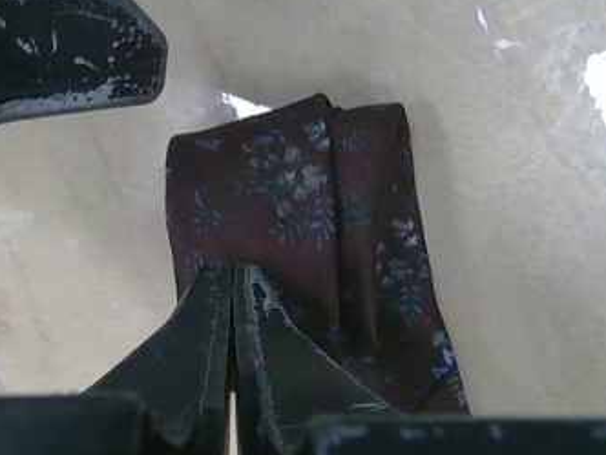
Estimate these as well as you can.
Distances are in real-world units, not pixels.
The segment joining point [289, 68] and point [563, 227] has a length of 8.0 cm.
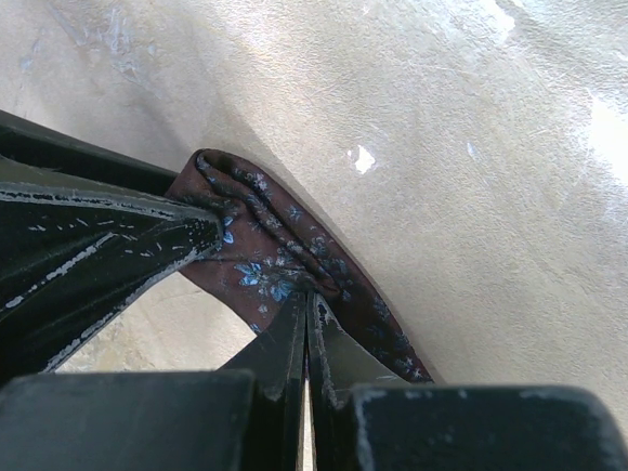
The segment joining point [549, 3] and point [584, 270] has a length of 7.1 cm.
